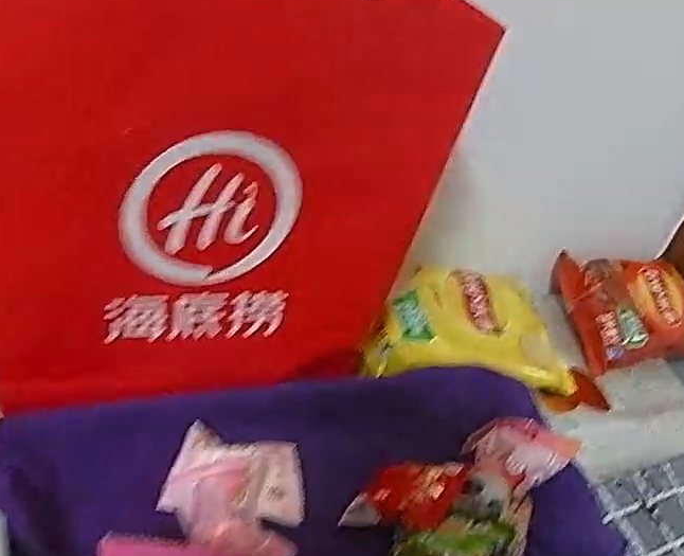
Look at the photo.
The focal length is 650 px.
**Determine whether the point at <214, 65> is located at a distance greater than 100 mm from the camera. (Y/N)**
Y.

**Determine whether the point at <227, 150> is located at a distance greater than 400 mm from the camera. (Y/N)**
N.

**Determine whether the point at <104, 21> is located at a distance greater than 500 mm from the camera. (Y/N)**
N.

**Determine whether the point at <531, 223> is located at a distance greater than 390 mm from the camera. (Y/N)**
Y.

